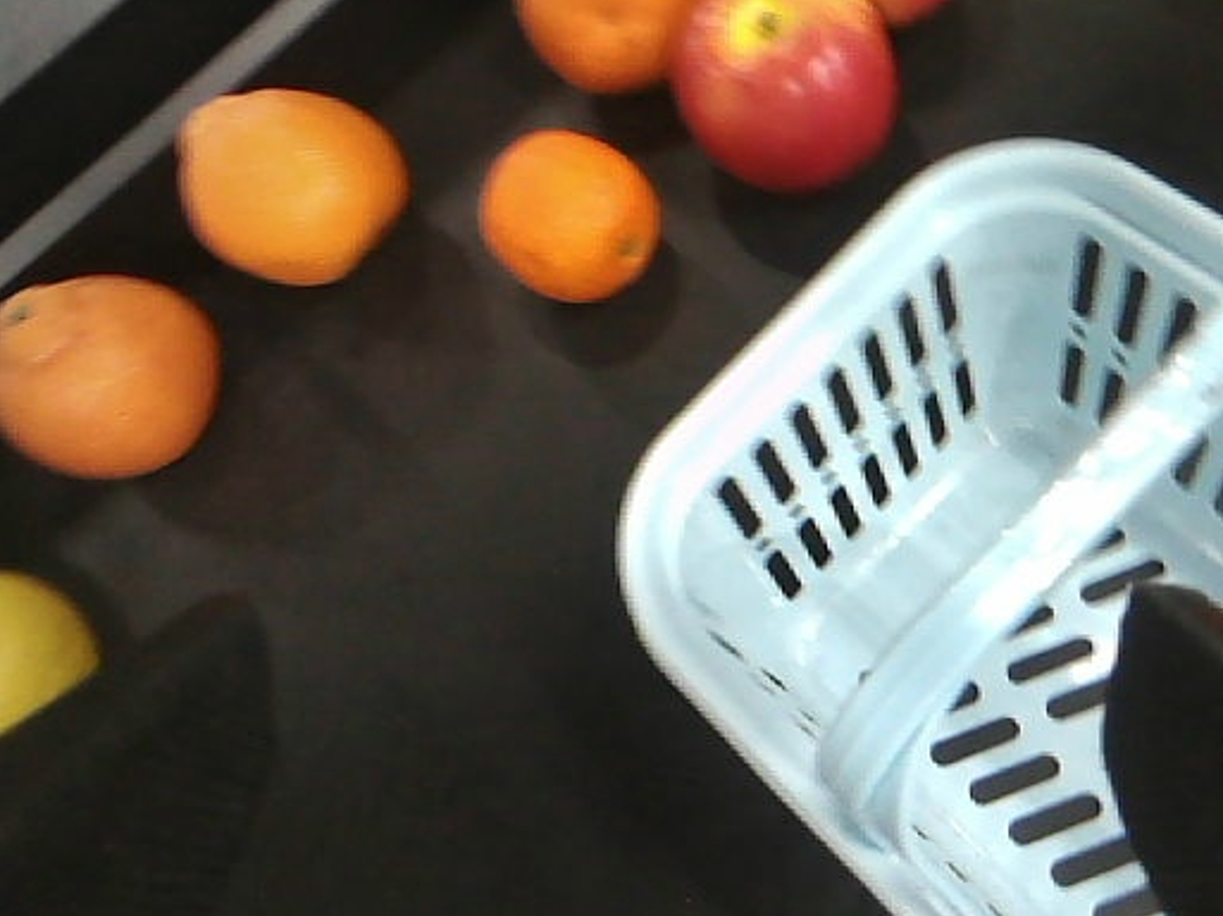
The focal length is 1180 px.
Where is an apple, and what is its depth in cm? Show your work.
Position in the image: (785, 79)
Endpoints: (673, 77), (897, 77)
Size in the image = 897 - 673 = 224 px
Physical size ≈ 9.3 cm
Distance = focal length × physical size / size in the image = 1180 × 9.3 / 224 = 49.0 cm
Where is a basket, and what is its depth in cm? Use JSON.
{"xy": [1054, 390], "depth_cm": 43.6}
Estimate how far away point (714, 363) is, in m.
0.51
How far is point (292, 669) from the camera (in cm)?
49.9
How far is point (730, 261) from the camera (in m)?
0.53
